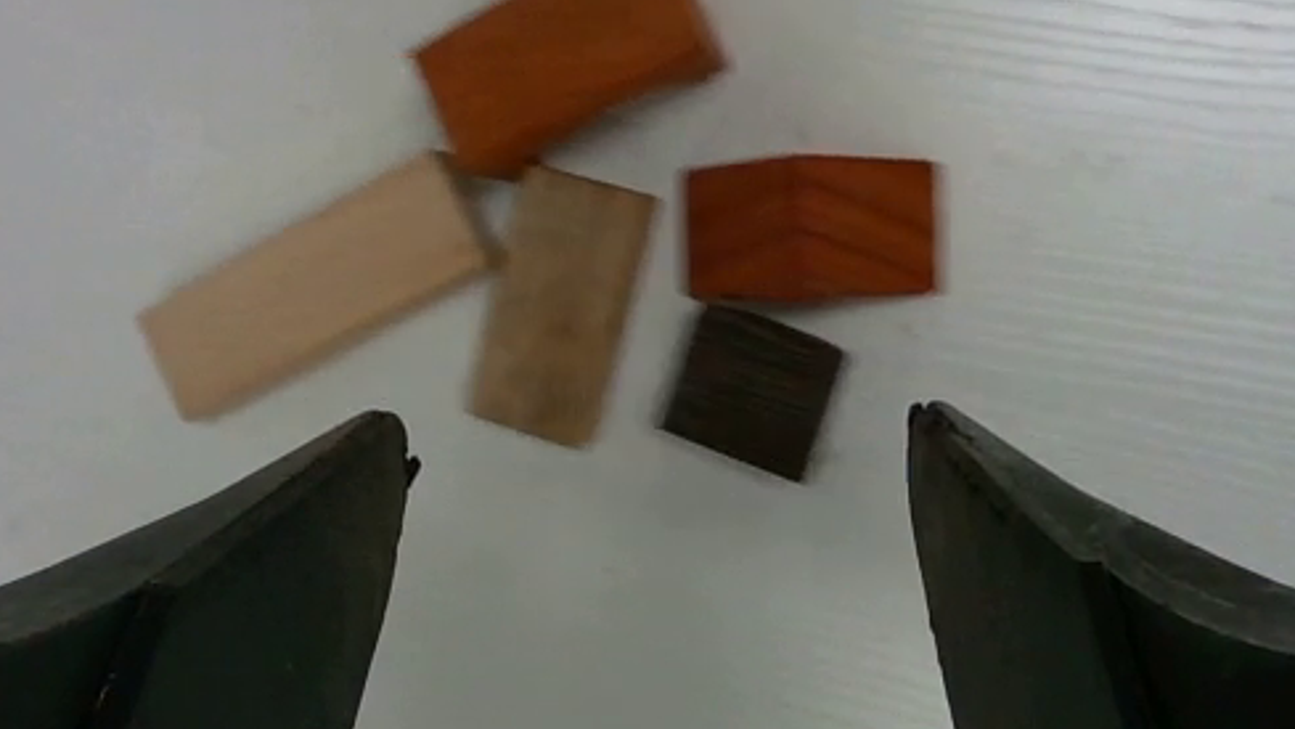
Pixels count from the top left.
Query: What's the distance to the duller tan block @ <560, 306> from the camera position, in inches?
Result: The camera is 9.3 in from the duller tan block @ <560, 306>.
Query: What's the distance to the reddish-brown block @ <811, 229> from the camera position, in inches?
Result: The camera is 8.3 in from the reddish-brown block @ <811, 229>.
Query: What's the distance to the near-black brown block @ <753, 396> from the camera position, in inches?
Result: The camera is 8.8 in from the near-black brown block @ <753, 396>.
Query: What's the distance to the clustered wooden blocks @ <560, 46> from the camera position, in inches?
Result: The camera is 8.5 in from the clustered wooden blocks @ <560, 46>.
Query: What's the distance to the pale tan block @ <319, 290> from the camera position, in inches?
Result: The camera is 9.7 in from the pale tan block @ <319, 290>.
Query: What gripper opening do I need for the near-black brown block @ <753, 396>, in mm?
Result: I'd put it at 33 mm.
